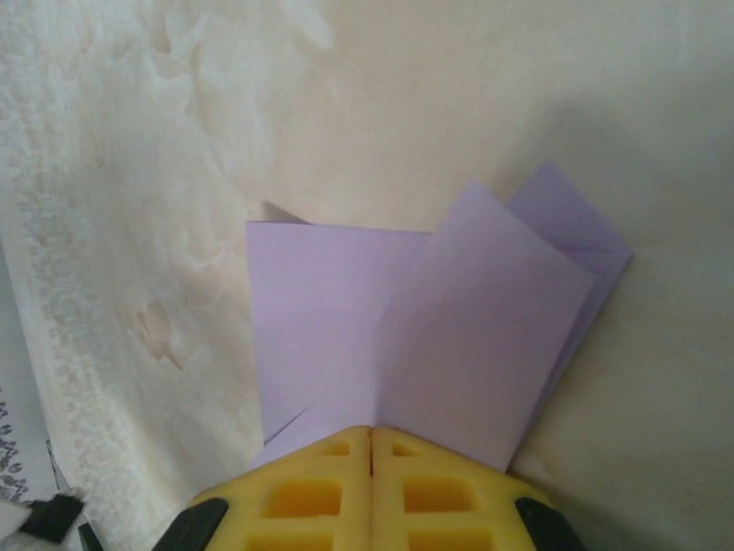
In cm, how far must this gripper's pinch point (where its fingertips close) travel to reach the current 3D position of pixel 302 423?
2.7

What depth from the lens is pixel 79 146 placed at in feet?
0.698

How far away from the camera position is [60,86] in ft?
0.709

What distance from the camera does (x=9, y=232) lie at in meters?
0.473

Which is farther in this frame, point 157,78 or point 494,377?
point 157,78

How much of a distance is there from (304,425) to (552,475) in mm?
64

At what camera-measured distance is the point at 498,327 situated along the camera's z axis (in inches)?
2.73

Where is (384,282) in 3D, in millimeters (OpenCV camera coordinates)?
(3, 0, 84)

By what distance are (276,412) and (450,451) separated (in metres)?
0.058

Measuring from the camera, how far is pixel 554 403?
6.4cm

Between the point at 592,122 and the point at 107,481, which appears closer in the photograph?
the point at 592,122

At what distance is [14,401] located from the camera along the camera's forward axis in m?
0.616

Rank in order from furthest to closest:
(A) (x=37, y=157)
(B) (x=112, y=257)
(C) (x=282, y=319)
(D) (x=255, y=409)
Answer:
(A) (x=37, y=157), (B) (x=112, y=257), (D) (x=255, y=409), (C) (x=282, y=319)

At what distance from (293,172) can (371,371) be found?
45mm

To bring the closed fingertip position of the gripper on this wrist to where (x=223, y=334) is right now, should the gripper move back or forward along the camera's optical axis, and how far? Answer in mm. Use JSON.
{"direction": "forward", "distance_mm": 45}

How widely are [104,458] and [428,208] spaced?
36.6 cm

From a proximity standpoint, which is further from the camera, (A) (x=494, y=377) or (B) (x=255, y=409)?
(B) (x=255, y=409)

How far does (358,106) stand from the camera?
0.079m

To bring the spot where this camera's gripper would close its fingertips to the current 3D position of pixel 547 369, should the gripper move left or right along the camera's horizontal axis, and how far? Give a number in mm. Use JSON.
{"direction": "right", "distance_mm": 25}

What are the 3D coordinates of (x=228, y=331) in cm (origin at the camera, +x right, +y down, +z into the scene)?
(-4.2, 1.5, 13.5)

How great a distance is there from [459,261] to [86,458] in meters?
0.455

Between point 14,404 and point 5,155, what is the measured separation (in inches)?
15.88

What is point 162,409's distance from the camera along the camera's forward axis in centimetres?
20.2

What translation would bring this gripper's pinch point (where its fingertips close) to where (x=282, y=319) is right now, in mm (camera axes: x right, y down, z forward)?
(-21, -26, 17)

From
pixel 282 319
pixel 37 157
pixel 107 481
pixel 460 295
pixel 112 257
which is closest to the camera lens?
pixel 460 295

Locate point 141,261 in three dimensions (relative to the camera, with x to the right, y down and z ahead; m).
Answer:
(-0.091, -0.008, 0.181)

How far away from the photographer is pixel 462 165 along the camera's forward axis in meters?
0.067
